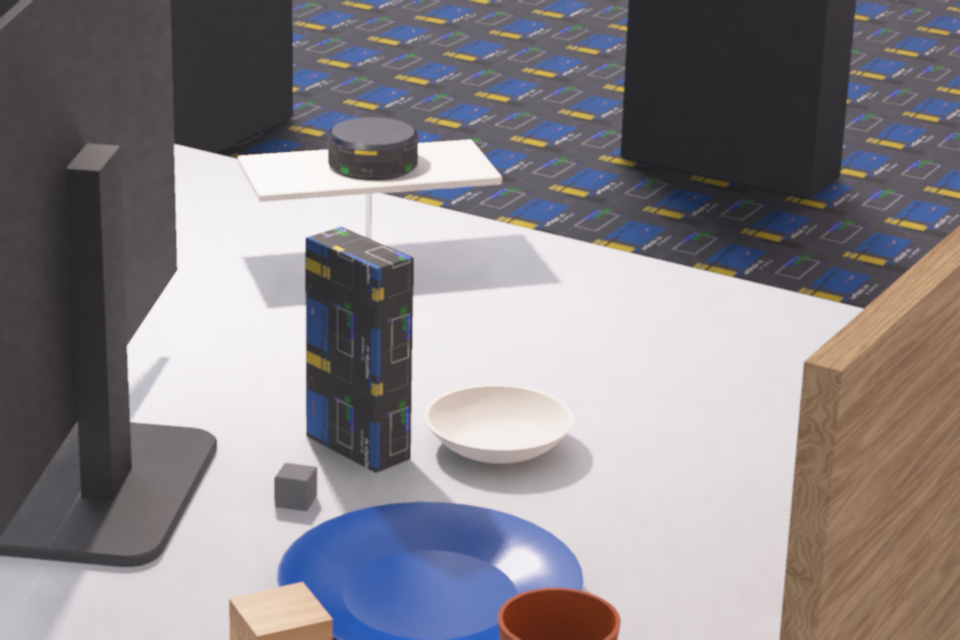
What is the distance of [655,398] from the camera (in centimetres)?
206.5

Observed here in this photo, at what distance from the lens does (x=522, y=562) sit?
70.11 inches

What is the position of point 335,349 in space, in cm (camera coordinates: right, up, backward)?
(-11.5, -2.4, -192.0)

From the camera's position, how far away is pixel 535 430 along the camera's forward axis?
1.989m

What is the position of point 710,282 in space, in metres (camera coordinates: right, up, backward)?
(0.221, 0.036, -2.304)

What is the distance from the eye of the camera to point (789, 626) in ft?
4.025

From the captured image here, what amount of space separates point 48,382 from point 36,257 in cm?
10.4

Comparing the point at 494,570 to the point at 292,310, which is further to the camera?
the point at 292,310

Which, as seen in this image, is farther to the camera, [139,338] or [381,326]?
[139,338]

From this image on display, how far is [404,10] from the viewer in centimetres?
524.2

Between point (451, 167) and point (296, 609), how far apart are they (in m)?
0.729

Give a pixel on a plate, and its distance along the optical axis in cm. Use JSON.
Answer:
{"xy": [425, 569], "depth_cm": 177.8}

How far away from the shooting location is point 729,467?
1951 mm

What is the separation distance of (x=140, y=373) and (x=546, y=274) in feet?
1.421

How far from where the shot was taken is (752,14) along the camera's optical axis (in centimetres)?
417.3

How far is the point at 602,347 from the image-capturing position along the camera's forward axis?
216.0 centimetres

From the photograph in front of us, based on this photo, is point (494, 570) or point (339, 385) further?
point (339, 385)

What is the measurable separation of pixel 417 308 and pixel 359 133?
0.564 ft

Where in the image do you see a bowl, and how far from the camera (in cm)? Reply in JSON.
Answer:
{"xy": [498, 422], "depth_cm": 200.3}
